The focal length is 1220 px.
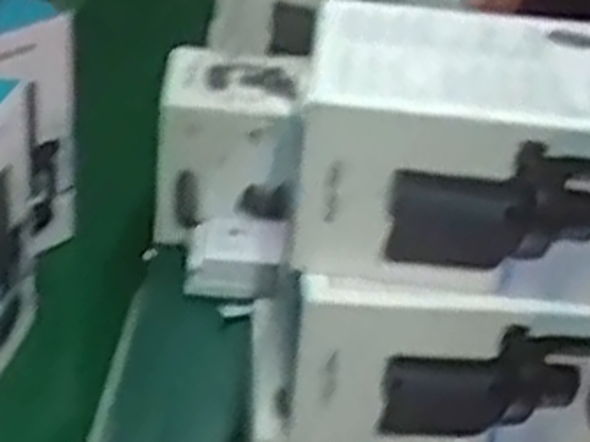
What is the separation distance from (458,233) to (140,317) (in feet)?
1.495

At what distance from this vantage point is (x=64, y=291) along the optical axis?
1103mm

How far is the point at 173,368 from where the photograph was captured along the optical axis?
39.88 inches

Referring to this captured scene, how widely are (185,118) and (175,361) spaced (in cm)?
21.3

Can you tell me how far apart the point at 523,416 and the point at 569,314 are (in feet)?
0.265

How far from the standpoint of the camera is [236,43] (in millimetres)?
1200

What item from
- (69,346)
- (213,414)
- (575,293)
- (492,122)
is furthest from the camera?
(69,346)

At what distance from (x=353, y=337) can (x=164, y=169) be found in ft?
1.406

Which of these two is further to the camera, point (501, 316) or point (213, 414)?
point (213, 414)

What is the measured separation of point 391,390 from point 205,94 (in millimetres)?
404

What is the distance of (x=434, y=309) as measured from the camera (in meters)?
0.721

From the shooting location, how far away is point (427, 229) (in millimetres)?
714

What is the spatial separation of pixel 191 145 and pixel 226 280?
0.125 metres

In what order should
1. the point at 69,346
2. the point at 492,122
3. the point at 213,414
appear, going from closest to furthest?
1. the point at 492,122
2. the point at 213,414
3. the point at 69,346

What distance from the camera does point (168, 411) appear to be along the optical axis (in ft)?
3.125

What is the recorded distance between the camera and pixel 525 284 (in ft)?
2.396

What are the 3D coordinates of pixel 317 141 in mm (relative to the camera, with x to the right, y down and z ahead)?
(13, -44, 687)

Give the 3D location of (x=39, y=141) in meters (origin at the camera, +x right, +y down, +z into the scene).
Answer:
(-0.226, -0.070, 1.069)

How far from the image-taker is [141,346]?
105.9 centimetres

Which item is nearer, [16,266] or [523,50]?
[523,50]

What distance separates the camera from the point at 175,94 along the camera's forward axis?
1.070m

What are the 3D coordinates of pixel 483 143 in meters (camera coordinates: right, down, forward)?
(0.101, -0.042, 0.667)

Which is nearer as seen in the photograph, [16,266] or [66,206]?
[16,266]
